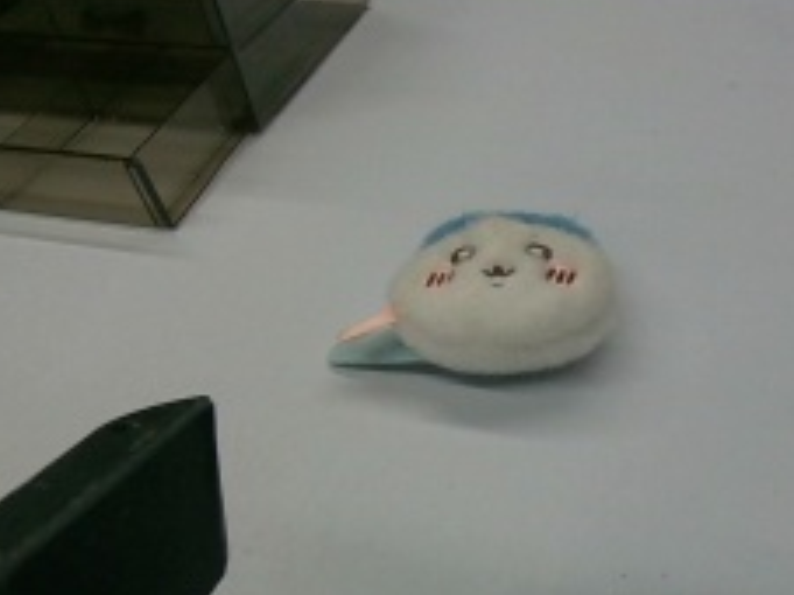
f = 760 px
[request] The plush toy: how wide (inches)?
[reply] 2.4 inches
